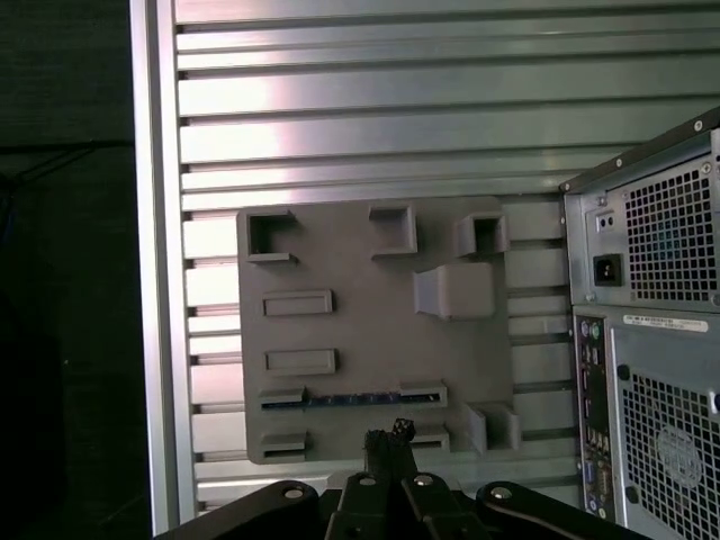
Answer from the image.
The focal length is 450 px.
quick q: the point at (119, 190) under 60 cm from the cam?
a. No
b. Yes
a. No
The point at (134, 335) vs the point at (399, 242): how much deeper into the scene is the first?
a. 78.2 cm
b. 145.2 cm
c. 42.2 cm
a. 78.2 cm
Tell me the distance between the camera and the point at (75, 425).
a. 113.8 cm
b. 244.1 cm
a. 113.8 cm
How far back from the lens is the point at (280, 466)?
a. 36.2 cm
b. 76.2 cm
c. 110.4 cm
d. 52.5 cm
a. 36.2 cm
